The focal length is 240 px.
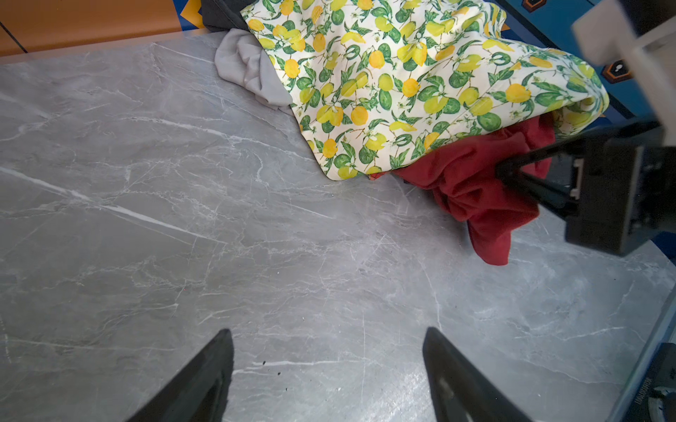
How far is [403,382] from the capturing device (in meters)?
0.25

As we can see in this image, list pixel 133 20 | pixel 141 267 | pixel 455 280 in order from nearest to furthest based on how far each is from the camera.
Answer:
pixel 141 267 → pixel 455 280 → pixel 133 20

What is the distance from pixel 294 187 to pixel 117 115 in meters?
0.24

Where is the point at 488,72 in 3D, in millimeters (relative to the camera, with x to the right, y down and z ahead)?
(171, -135, 256)

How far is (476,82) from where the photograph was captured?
0.849ft

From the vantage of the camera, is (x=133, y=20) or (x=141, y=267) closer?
(x=141, y=267)

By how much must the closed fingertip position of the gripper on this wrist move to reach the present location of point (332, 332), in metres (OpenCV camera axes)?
(0.002, 0.073, 0.157)

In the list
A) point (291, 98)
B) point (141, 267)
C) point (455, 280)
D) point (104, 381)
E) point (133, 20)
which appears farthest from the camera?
point (133, 20)

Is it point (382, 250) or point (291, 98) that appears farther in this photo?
point (291, 98)

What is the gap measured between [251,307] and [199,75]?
31.8 centimetres

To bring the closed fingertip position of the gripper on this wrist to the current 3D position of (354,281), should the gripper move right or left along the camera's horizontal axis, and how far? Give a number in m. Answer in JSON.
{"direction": "right", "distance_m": 0.027}

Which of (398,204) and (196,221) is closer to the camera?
(196,221)

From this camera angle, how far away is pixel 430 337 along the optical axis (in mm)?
91

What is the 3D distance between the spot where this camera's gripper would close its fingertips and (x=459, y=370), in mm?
46

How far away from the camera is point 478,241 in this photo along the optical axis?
281mm

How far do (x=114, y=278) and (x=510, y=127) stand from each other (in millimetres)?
433

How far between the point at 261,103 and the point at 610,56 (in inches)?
13.70

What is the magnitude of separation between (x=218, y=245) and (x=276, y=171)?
110 mm

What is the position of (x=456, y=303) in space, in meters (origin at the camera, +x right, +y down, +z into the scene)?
(0.155, 0.111, 0.291)

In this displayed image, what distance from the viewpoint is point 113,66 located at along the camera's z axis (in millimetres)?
325

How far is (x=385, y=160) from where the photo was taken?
0.932 ft

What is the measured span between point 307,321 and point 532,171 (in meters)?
0.27

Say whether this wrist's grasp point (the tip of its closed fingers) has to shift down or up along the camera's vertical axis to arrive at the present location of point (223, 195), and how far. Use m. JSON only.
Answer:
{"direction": "up", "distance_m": 0.063}

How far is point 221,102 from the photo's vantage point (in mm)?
337

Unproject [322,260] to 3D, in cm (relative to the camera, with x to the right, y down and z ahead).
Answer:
(-1.0, 5.9, 27.8)

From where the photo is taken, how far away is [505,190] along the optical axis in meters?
0.24

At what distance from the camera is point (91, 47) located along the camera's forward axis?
33.0 centimetres
